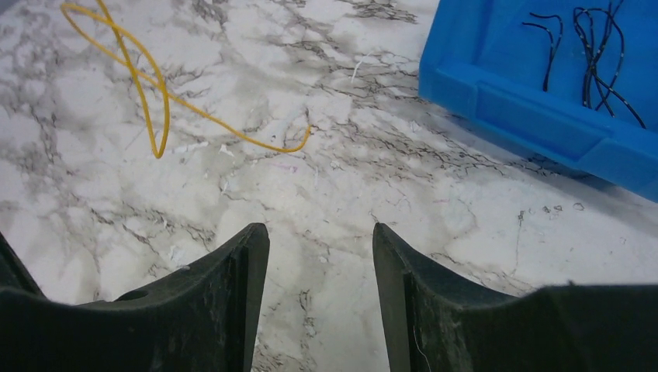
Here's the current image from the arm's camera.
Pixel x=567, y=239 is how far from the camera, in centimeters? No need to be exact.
About 20 cm.
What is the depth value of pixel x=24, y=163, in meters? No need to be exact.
It's about 0.33 m away.
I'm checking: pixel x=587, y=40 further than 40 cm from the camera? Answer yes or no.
no
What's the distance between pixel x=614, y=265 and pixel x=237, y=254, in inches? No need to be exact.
Looks like 8 in.
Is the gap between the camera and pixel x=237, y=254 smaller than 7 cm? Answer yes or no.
no
